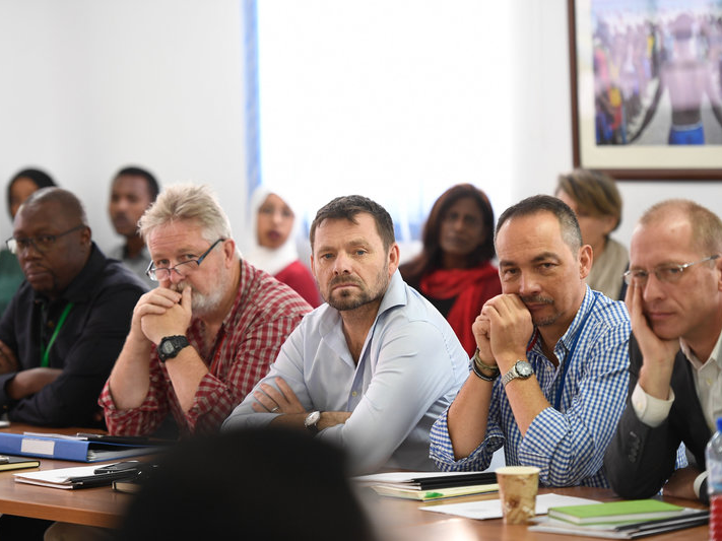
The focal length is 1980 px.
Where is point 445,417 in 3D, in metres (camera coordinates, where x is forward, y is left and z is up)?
(4.95, -0.21, -0.37)

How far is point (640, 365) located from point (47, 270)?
3590 millimetres

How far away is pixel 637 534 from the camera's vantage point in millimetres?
3399

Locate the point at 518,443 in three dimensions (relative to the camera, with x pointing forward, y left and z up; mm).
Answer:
(4949, -393, -431)

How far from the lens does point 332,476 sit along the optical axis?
1.16m

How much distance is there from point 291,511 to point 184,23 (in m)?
11.2

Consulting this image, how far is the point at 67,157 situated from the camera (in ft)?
41.9

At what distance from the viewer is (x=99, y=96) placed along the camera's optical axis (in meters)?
12.8

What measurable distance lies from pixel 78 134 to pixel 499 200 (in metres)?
3.59

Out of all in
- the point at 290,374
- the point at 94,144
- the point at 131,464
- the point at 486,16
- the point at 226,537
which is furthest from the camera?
the point at 94,144

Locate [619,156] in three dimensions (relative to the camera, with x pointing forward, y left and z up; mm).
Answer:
(9508, -1243, 546)

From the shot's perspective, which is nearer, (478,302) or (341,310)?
(341,310)

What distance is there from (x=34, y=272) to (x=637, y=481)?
3801mm

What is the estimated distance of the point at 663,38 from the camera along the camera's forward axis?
9.28m

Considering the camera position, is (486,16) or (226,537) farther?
(486,16)

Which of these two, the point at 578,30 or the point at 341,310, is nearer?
the point at 341,310

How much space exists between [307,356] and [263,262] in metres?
5.13

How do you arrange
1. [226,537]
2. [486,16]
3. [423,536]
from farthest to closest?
[486,16] > [423,536] > [226,537]

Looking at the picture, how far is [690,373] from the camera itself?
4153 mm

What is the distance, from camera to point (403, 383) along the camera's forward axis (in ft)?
17.3

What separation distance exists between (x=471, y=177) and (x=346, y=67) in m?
1.17

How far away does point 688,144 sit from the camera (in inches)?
362

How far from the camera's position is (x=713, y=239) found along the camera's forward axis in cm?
410
